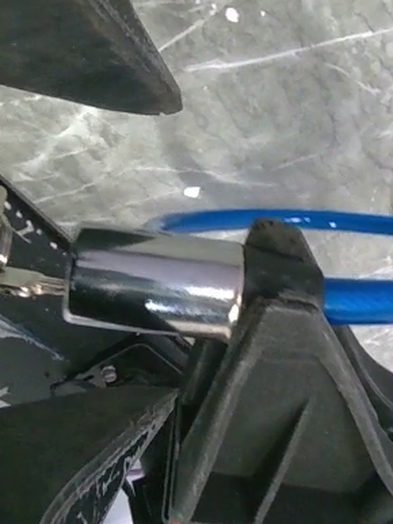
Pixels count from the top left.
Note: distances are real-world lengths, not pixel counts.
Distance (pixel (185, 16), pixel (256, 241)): 15.7 cm
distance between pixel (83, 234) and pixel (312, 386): 6.7 cm
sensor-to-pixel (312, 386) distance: 14.5 cm
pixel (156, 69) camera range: 12.3 cm
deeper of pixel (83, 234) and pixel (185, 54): Pixel (185, 54)
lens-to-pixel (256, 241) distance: 14.2 cm
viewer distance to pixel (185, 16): 25.9 cm
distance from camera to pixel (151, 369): 46.0 cm
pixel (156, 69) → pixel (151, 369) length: 36.0 cm
